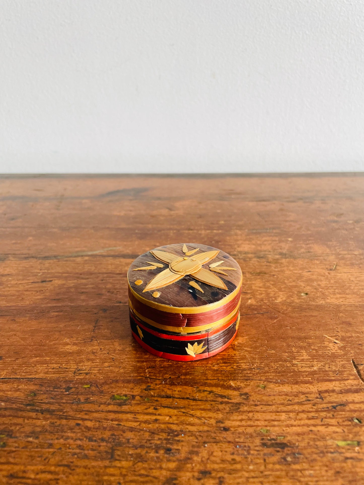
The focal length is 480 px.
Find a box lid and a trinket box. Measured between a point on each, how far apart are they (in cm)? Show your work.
Box lid: at (185, 278), depth ≈ 29.4 cm
Trinket box: at (185, 300), depth ≈ 27.5 cm
Difference across the image ≈ 1.2 cm
Depth difference = 29.4 - 27.5 = 1.9 cm
Straight-line distance = √(difference across the image² + depth difference²) = √(1.2² + 1.9²) = 2.2 cm
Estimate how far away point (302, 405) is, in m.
0.26
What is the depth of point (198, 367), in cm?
28.4
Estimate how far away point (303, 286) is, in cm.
36.3
